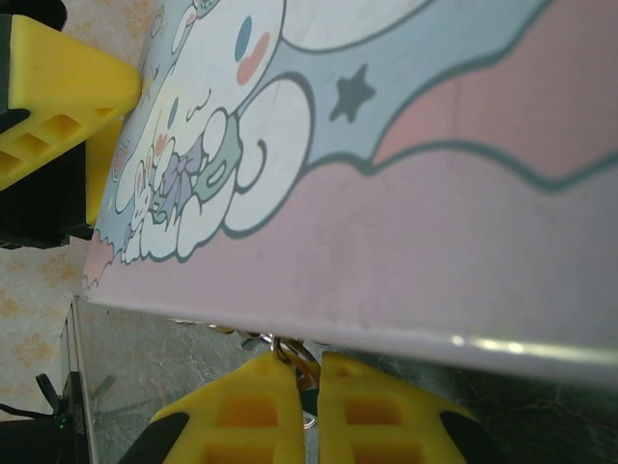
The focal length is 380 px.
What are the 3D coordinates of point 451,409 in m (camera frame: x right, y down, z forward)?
(0.024, 0.031, 0.065)

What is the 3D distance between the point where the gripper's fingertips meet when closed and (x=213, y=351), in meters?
0.12

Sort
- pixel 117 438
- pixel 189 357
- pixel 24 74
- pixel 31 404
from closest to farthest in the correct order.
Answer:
pixel 24 74 < pixel 189 357 < pixel 117 438 < pixel 31 404

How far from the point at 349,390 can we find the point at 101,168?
0.16 metres

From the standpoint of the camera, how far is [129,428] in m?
0.27

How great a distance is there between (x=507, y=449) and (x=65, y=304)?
2.354 feet

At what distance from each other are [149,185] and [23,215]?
116 mm

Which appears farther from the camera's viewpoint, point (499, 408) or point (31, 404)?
point (31, 404)

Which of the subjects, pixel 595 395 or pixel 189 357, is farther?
pixel 189 357

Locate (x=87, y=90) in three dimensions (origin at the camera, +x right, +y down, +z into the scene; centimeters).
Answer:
(-7.4, -4.5, 12.3)

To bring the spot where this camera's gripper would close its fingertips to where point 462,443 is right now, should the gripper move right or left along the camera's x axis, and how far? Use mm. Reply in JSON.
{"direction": "right", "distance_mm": 22}

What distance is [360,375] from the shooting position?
0.08 m

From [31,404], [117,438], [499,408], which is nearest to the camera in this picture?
[499,408]

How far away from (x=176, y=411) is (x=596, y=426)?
8.0cm

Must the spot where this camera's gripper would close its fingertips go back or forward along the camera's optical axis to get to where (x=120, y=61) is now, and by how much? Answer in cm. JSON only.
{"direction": "forward", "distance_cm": 4.0}

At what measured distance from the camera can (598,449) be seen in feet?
0.24

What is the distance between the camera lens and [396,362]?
0.365 feet

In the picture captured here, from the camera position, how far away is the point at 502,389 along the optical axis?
87 mm

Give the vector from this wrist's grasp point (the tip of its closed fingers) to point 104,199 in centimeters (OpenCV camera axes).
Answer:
(-7.8, -4.6, 4.6)

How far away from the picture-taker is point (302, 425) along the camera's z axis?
6.1 cm

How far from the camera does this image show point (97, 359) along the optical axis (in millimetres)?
404

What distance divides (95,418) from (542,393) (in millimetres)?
401

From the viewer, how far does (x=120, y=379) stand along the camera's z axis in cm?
32.1

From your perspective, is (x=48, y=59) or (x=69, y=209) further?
(x=69, y=209)

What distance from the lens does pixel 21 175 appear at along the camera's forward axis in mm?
133

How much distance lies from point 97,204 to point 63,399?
388mm

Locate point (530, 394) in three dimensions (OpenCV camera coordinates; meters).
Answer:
(0.048, 0.037, 0.083)
